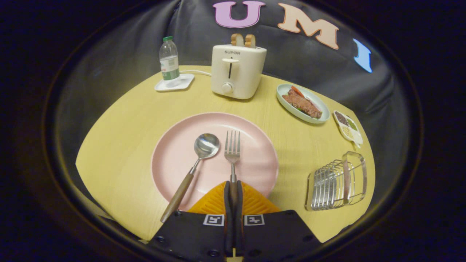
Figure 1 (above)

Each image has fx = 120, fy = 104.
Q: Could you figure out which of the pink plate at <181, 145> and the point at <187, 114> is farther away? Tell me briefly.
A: The point at <187, 114> sits farther back.
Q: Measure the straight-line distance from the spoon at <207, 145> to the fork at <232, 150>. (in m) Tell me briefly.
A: Just about 0.048 m.
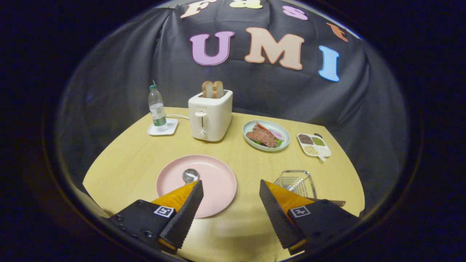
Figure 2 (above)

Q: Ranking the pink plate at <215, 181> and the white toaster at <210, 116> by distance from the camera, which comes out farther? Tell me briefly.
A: The white toaster, by depth.
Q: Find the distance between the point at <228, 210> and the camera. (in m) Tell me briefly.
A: Roughly 0.235 m from the viewpoint.
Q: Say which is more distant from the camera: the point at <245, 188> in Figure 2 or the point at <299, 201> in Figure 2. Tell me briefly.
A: The point at <245, 188> in Figure 2, by depth.
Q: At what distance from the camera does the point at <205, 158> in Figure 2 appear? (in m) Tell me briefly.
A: Looks like 0.351 m.
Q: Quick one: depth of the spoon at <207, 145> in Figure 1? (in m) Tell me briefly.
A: Roughly 0.218 m.
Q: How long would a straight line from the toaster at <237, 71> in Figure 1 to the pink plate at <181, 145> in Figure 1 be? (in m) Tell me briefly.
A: Around 0.230 m, point to point.
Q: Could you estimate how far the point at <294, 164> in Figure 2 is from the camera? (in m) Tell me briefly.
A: Depth: 0.376 m.
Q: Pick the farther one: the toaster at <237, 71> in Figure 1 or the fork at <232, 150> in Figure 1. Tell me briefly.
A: The more distant is the toaster.
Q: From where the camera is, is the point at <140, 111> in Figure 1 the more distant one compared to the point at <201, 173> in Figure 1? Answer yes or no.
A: yes
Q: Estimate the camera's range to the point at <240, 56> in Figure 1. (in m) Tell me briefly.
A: 0.210 m from the camera.
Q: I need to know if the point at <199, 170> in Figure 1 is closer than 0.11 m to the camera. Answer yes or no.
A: no
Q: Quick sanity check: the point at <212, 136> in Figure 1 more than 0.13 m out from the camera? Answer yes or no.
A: yes
